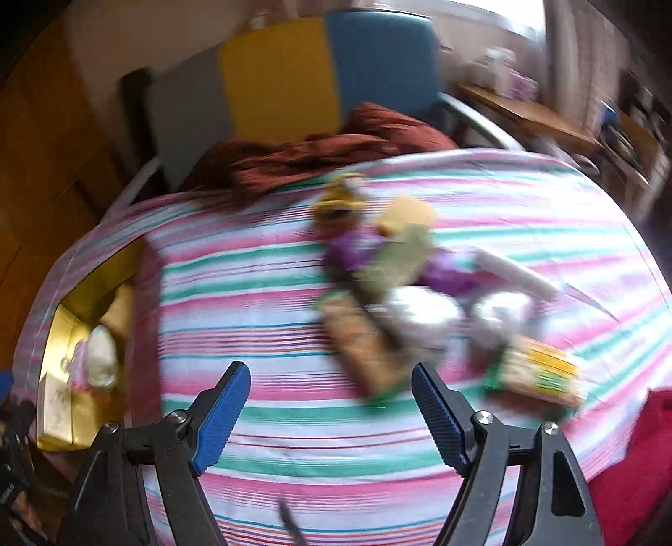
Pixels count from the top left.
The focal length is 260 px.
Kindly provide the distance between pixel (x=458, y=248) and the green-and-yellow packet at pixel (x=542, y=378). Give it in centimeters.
Around 16.9 centimeters
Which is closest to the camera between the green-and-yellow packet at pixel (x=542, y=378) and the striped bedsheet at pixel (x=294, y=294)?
The green-and-yellow packet
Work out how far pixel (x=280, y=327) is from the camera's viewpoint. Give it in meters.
Around 0.236 meters
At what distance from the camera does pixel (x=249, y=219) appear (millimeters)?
Around 340 millimeters
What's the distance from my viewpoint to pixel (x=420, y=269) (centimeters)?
Around 21.7 centimeters
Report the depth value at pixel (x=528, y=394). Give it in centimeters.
Around 15.0 centimeters
